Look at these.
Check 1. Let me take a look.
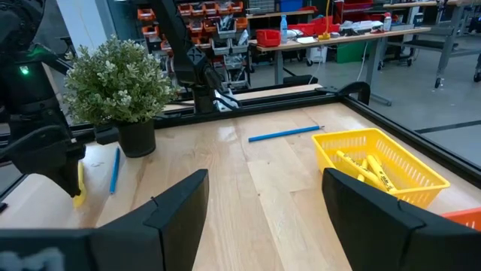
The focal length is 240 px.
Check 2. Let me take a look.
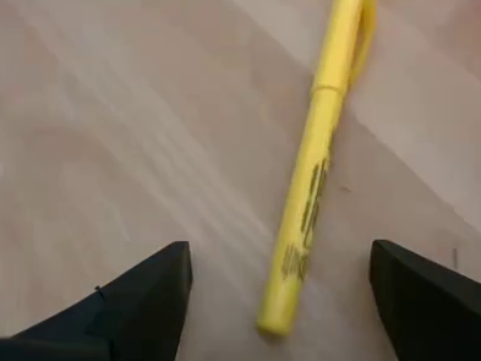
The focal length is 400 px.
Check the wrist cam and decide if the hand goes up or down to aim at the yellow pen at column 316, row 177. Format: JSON {"answer": "up"}
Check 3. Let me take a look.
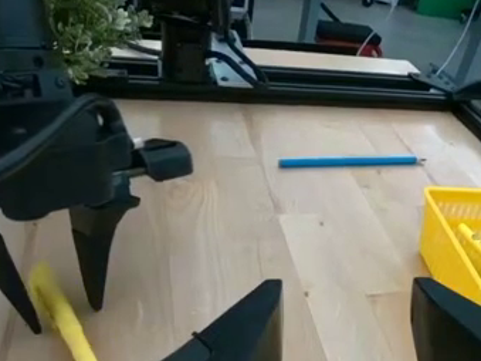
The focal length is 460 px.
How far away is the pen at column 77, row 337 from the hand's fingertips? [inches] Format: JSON {"answer_in": 8.6}
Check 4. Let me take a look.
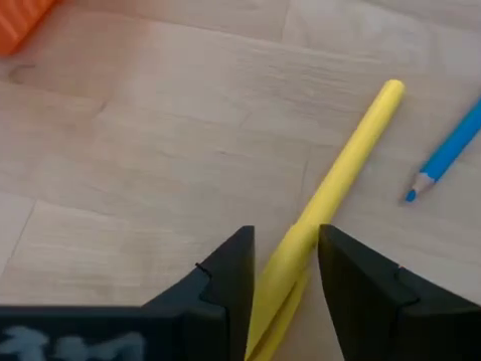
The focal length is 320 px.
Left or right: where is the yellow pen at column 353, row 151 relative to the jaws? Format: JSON {"answer": "right"}
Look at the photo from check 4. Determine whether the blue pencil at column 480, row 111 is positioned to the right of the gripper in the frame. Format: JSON {"answer": true}
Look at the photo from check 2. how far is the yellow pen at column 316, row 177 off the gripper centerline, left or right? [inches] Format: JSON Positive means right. {"right_in": 0.4}
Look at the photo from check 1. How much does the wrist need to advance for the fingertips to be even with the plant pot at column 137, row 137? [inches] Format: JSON {"answer_in": 13.3}
